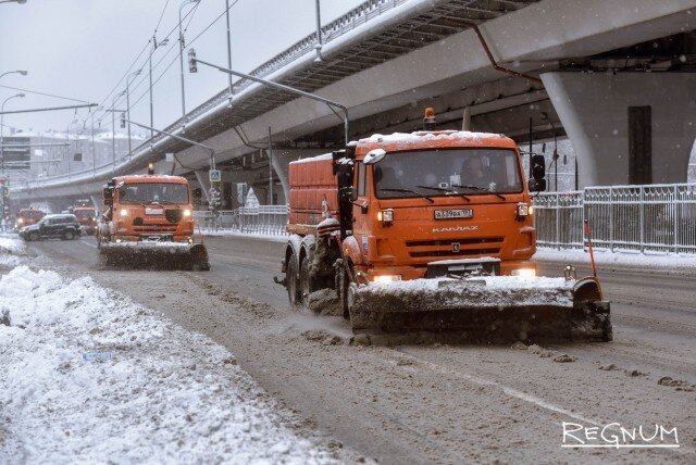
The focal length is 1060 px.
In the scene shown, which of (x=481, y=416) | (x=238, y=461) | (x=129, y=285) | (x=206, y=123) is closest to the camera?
(x=238, y=461)

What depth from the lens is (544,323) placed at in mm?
10758

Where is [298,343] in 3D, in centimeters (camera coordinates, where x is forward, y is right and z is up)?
(1128, -53, -119)

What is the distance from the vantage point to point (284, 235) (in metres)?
57.1

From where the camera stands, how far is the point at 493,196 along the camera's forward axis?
37.6 feet

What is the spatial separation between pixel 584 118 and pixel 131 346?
2487 cm

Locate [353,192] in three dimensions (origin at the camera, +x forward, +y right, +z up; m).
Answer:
(12.04, 0.07, 0.45)

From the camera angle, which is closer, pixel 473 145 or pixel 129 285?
pixel 473 145

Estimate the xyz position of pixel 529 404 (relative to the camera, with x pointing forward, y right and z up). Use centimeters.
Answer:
(737, 126, -120)

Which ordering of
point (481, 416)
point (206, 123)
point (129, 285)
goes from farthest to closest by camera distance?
point (206, 123) > point (129, 285) > point (481, 416)

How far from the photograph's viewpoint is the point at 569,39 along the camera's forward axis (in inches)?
1133

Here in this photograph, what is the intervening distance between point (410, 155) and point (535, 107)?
35.3m

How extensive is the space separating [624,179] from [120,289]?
65.7 ft

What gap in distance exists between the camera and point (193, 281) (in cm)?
2161

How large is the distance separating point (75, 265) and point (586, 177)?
1610 centimetres

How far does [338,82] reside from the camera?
155 feet

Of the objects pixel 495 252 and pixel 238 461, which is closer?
pixel 238 461

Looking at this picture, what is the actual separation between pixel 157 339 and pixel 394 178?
3086mm

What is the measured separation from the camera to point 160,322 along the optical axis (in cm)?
1318

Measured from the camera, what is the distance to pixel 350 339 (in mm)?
11125

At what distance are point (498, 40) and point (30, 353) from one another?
79.6 ft

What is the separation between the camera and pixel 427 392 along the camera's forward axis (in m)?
7.98

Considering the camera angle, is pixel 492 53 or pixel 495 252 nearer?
pixel 495 252
